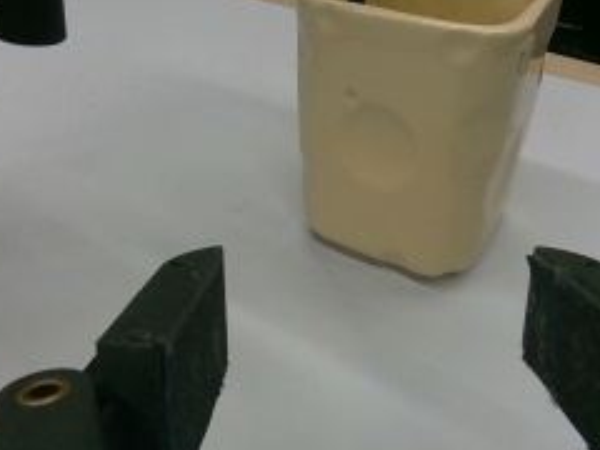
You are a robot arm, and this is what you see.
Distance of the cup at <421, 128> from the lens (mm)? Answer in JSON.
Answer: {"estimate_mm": 183}
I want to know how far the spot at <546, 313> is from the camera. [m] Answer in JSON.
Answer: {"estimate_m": 0.091}
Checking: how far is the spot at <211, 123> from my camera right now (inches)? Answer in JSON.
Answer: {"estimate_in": 13.5}
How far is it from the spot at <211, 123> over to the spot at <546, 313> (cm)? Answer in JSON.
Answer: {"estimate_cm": 28.1}
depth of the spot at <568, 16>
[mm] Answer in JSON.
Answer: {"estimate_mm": 1679}
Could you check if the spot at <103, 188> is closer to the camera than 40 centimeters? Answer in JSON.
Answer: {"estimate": true}
